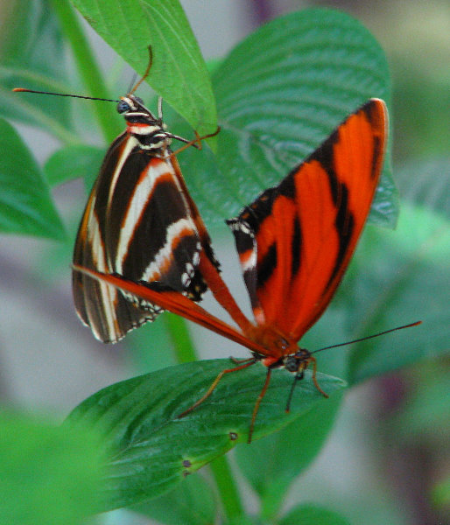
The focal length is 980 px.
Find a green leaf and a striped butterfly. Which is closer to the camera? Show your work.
Green leaf: at (193, 433), depth ≈ 15.1 cm
Striped butterfly: at (290, 251), depth ≈ 17.4 cm
Compare the depths: 15.1 < 17.4
Answer: green leaf
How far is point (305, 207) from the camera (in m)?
0.171
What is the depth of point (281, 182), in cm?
17.0
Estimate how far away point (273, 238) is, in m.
0.175
